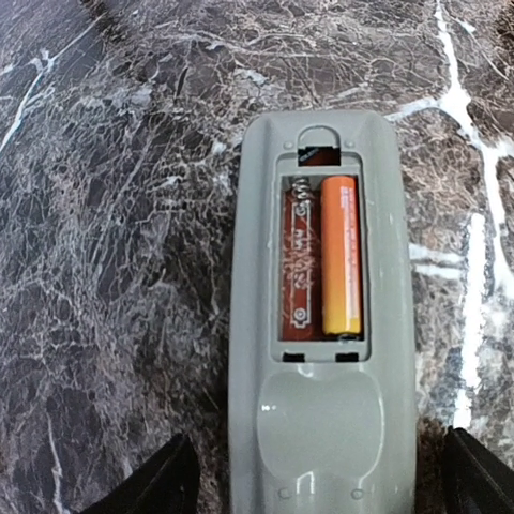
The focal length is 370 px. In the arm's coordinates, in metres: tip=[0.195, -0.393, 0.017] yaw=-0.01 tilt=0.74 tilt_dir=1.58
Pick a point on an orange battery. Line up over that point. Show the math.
Orange battery: at (341, 272)
Going straight down, the gripper lands at: (321, 453)
Error right in the picture ≈ 0.007 m
Error up in the picture ≈ 0.048 m
Picture right, in the arm's axes = (cos(yaw), sin(yaw)) = (cos(-0.01), sin(-0.01)) = (1.000, -0.010)
Picture up, in the arm's axes = (-sin(yaw), cos(yaw)) = (0.010, 1.000)
Move = error right × picture right + error up × picture up = 0.007 × (1.000, -0.010) + 0.048 × (0.010, 1.000) = (0.007, 0.048) m
Goal = tip + move = (0.195, -0.393) + (0.007, 0.048) = (0.202, -0.345) m
Distance to move = √(0.007² + 0.048²) = 0.049 m
Lined up already (within 0.02 m)? 0.049 ≥ 0.02, so no
